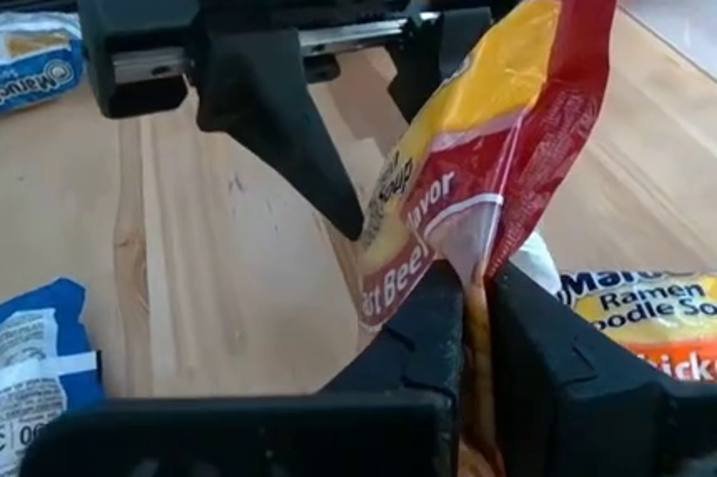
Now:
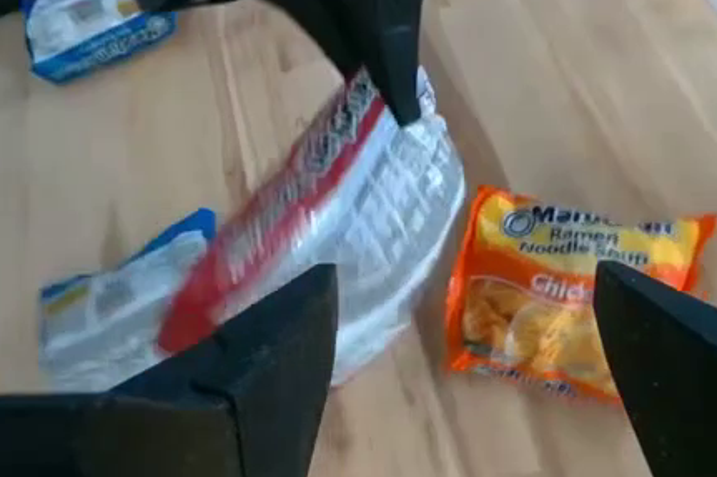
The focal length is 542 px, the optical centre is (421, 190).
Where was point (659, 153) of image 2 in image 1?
[711, 217]
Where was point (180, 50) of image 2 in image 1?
[84, 110]
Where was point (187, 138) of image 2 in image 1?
[65, 203]
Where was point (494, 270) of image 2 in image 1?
hidden
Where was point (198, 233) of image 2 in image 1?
[47, 313]
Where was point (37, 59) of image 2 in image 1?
out of view
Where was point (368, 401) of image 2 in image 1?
out of view
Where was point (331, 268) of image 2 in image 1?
on the gripper
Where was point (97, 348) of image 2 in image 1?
out of view
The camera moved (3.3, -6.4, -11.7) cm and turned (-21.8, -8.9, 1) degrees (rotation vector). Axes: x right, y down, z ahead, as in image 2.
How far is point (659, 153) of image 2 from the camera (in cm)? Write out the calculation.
Same point in image 1: (711, 217)
Lens distortion: small
Corrected for the turn = (711, 217) rotated by (21.8, 8.9, -1) degrees = (852, -12)
Shift in x = 852 - 659 = 193 px
Pixels from centre = 852 - 421 = 431 px
Depth = (focal length * move right - pixels from centre * move ahead) / shift = (542 * 3.3 - 431 * (-11.7)) / 193 = (1788.6 - (-5042.7)) / 193 = 6831.3 / 193 = 35.4 cm
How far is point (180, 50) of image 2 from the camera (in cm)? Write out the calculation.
Same point in image 1: (84, 110)
Lens distortion: small
Corrected for the turn = (84, 110) rotated by (21.8, 8.9, -1) degrees = (153, -102)
Shift in y = -102 - 50 = -152 px
Pixels from centre = -102 - 190 = -292 px
Depth = (focal length * move down - pixels from centre * move ahead) / shift = (542 * (-6.4) - (-292) * (-11.7)) / (-152) = (-3468.8 - 3416.4) / (-152) = -6885.2 / (-152) = 45.3 cm
